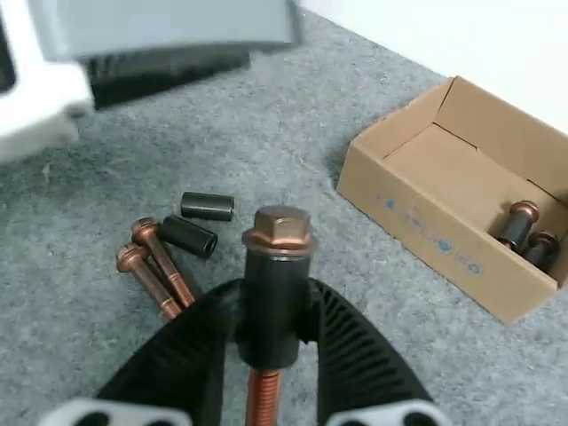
### Depth estimate for the point at 43,80, please.
[a] 13 centimetres [b] 8 centimetres
b

### Work out how far the point at 440,349 is from the smooth black cylindrical sleeve seen at 271,287.
[a] 8 centimetres [b] 2 centimetres [c] 18 centimetres [d] 4 centimetres
c

### Need depth of the copper bolt seen at 277,229 from the camera.
[a] 15 centimetres [b] 10 centimetres
b

### What's the distance from my viewpoint to the smooth black cylindrical sleeve seen at 271,287?
[a] 16 centimetres [b] 10 centimetres
b

### How much distance lies between the copper bolt seen at 277,229 and the grey felt-like mat seen at 293,133, point to point?
[a] 26 centimetres [b] 11 centimetres [c] 17 centimetres
a

### What's the distance between the point at 27,177 and the point at 366,64?
[a] 21 centimetres [b] 13 centimetres [c] 35 centimetres [d] 57 centimetres
c

### How far does the camera sit from the grey felt-like mat seen at 293,133?
[a] 73 centimetres [b] 35 centimetres [c] 149 centimetres
b

### the depth at the point at 540,336?
[a] 26 centimetres [b] 14 centimetres
a

